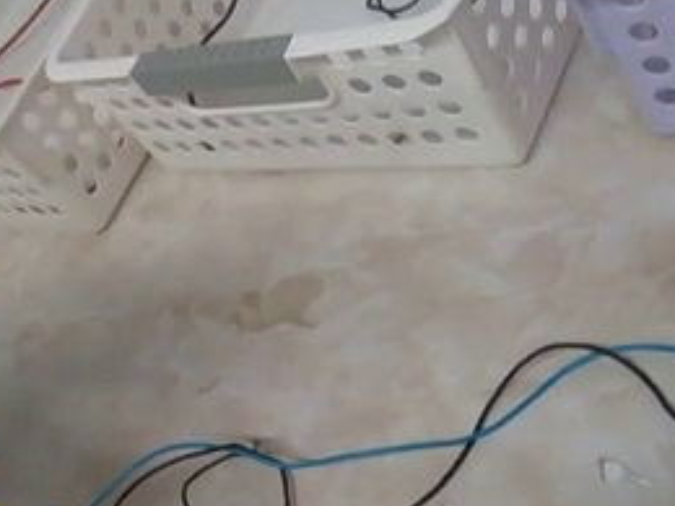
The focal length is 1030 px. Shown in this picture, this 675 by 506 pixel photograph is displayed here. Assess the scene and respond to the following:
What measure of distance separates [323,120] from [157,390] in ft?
0.420

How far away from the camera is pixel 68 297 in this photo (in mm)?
488

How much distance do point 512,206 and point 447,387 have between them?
77 millimetres

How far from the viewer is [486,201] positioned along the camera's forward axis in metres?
0.394

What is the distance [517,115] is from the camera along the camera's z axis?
38.3 centimetres

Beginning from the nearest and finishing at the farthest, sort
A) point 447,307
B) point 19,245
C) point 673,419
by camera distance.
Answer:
point 673,419 < point 447,307 < point 19,245

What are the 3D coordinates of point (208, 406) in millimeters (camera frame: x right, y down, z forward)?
(-51, 61, 399)

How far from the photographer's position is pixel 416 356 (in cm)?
36.4

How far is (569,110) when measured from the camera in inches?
15.85

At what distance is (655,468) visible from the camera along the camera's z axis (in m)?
0.297

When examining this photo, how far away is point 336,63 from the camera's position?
1.191 ft

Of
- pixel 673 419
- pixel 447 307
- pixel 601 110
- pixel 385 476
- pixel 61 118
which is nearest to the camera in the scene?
pixel 673 419

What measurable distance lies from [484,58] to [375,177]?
0.090 m

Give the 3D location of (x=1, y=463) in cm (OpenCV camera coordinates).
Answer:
(-15.0, 9.3, 43.9)

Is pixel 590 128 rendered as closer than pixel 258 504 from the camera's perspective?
No

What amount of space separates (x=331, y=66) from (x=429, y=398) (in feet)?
0.392

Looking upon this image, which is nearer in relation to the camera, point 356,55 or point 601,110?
point 356,55

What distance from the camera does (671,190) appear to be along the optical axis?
1.170 feet

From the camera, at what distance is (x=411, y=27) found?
33.9 centimetres

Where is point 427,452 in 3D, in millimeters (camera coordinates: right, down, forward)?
(30, 66, 337)

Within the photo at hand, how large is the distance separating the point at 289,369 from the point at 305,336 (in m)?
0.015

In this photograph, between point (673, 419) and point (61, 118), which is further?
point (61, 118)

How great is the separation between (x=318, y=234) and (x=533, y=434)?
142mm
